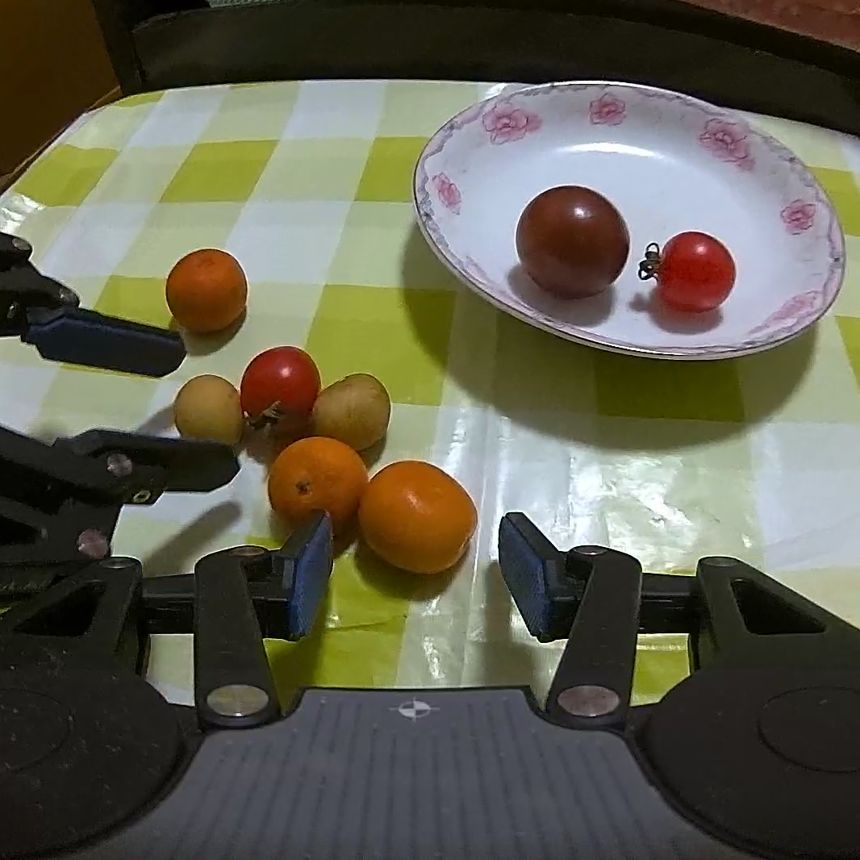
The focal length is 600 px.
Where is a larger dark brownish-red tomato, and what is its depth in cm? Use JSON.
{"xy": [573, 239], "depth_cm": 19.8}
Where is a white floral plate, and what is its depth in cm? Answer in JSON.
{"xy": [671, 159], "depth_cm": 26.4}
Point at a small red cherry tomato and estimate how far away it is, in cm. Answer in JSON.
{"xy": [694, 272], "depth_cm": 19.5}
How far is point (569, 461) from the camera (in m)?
0.190
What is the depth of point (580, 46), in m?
0.304
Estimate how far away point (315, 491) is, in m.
0.166
